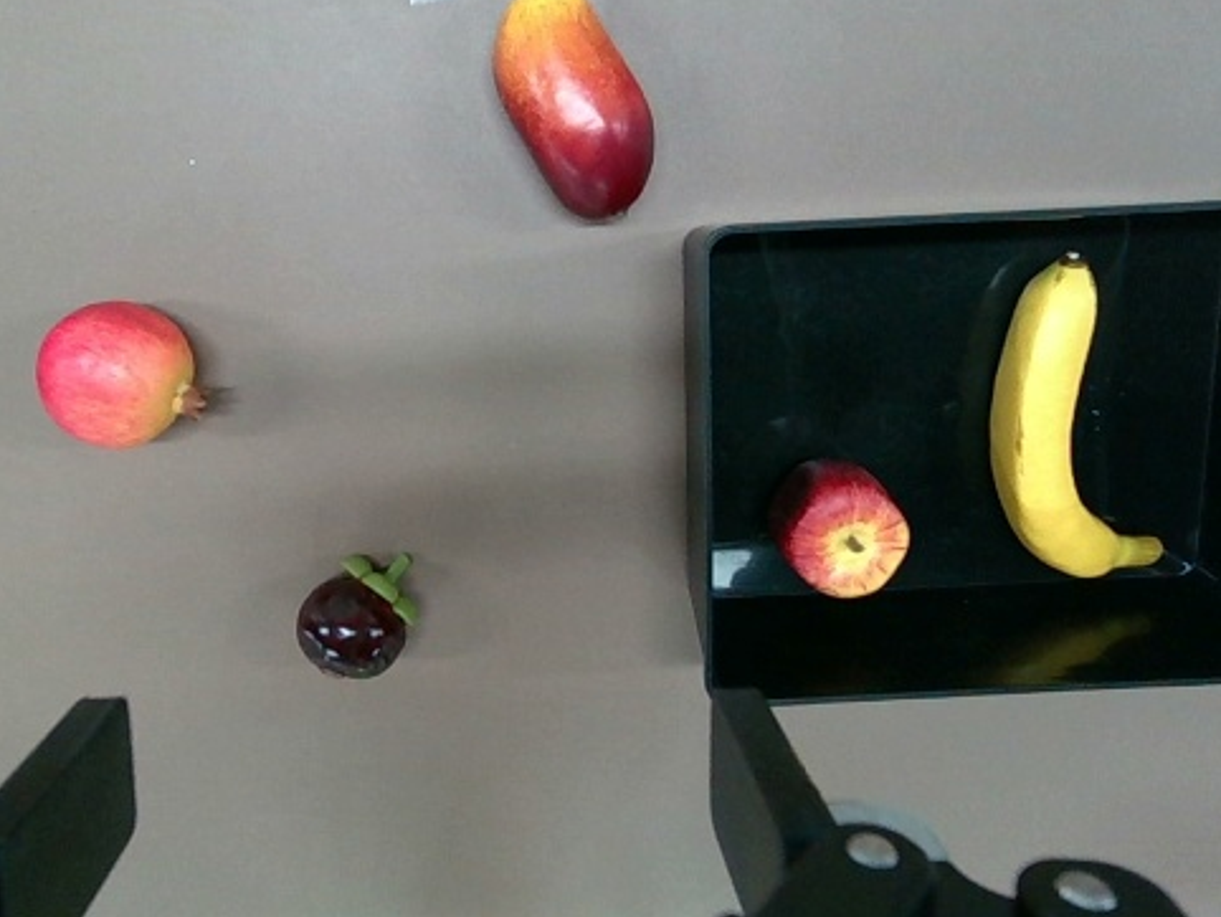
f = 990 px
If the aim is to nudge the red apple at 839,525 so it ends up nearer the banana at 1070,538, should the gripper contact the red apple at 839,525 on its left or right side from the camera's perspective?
left

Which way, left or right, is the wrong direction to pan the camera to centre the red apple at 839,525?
left

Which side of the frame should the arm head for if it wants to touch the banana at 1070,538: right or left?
right

